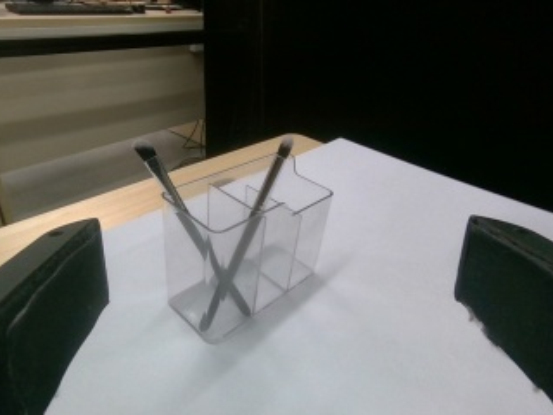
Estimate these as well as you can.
**Would the organizer located at x=239, y=255 go between two walls 30 cm apart?**
yes

**Range to the organizer located at x=239, y=255, in cm?**
24.3 cm

